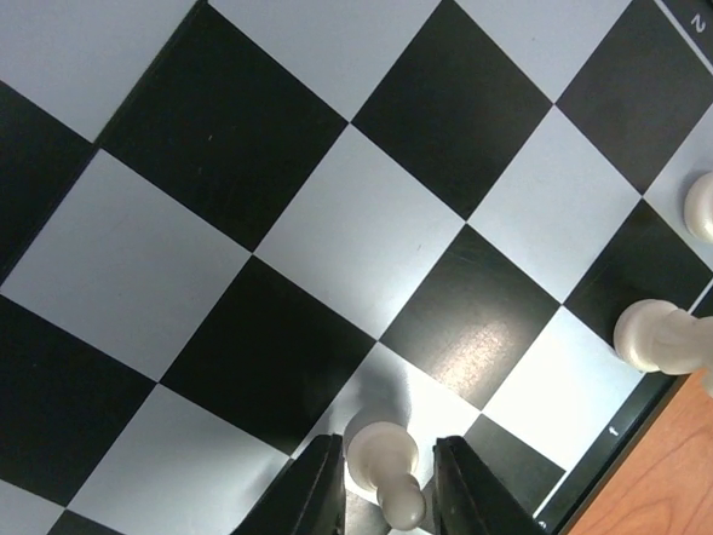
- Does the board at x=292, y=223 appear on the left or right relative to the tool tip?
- Easy: left.
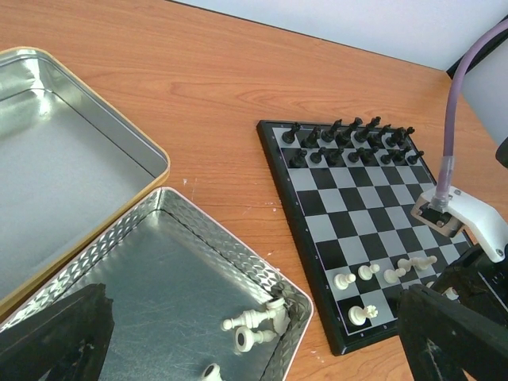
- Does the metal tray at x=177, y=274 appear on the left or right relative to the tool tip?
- Easy: left.
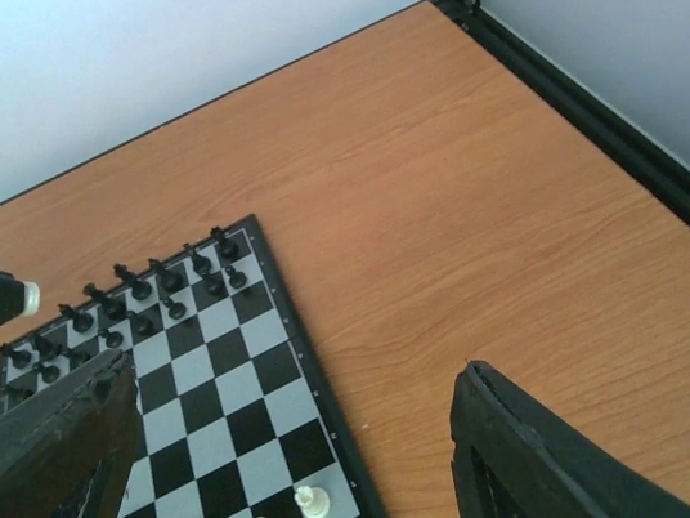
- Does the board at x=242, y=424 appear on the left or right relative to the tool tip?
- Easy: left.
